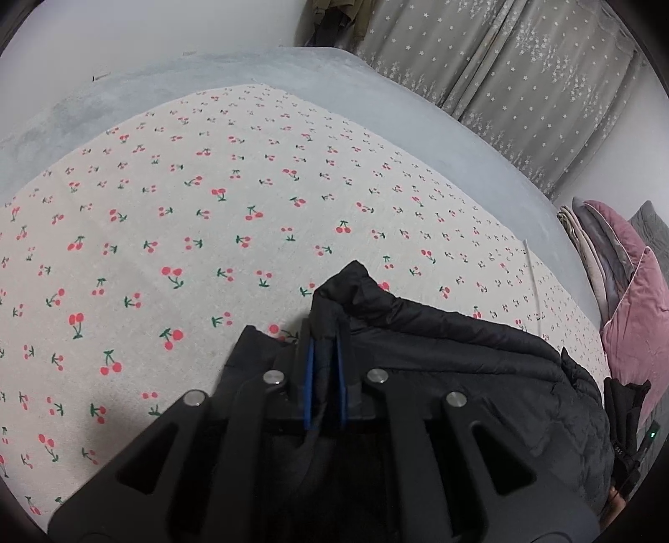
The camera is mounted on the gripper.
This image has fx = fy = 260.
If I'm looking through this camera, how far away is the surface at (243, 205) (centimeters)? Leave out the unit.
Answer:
20.8
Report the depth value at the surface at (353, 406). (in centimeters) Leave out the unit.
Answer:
6.8
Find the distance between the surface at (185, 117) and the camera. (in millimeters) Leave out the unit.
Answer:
267
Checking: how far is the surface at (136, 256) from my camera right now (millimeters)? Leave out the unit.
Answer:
147
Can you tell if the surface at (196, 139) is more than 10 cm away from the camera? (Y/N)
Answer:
Y.
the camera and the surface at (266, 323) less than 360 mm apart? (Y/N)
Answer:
Y.
